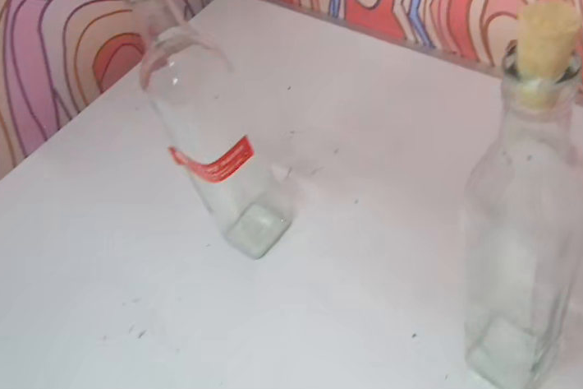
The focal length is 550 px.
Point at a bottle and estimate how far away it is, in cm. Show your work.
Position in the image: (186, 73)
Opposite edges: (157, 113), (235, 79)
Size in pixels = sqrt((235 - 157)^2 + (113 - 79)^2) = 85 px
Actual size: about 6.0 cm
Distance = focal length * actual size / size in pixels = 550 * 6.0 / 85 = 38.8 cm
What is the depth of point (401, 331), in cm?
44.4
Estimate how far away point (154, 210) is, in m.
0.575
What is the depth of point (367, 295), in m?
0.469
